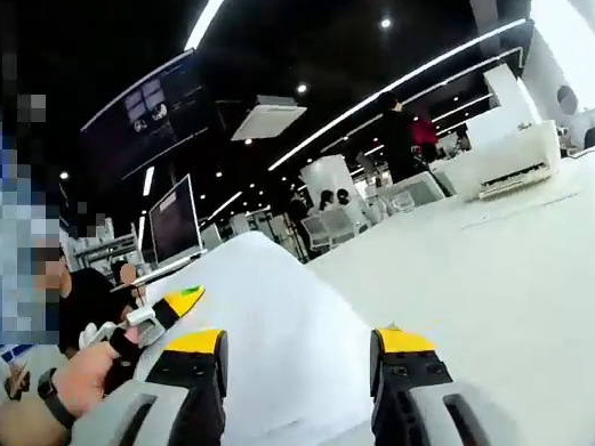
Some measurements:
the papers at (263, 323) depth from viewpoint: 21.4 cm
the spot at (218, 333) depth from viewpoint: 9.9 cm
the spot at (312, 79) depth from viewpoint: 315.7 cm
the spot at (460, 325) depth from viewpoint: 14.7 cm
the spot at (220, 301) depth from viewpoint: 24.3 cm
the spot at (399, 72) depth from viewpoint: 341.1 cm
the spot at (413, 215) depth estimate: 86.6 cm
